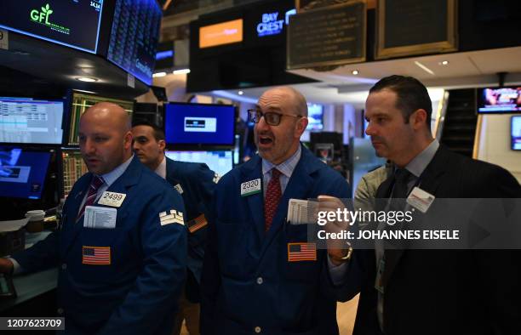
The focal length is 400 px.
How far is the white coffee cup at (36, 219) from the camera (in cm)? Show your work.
Edges: (35, 209), (35, 232)
Physical size ≈ 12.6 cm
Size in the image = 232 − 209 = 23 px
Depth = focal length × physical size / size in the image = 400 × 12.6 / 23 = 219.1 cm
